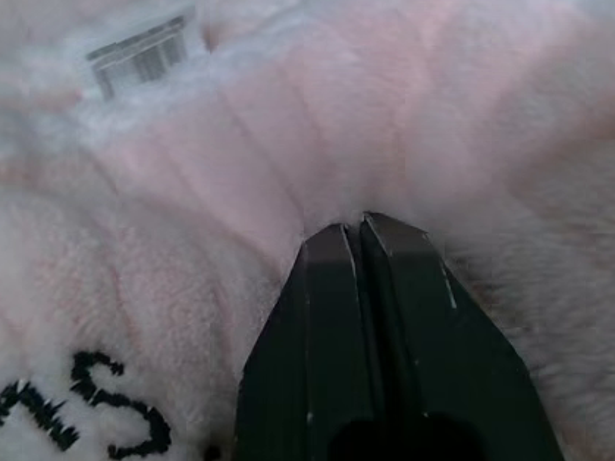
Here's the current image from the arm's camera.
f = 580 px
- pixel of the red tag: No red tag in this image
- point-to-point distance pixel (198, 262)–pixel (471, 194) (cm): 4.2
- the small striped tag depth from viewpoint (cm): 10.4
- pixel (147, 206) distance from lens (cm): 8.6
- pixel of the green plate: Not in view
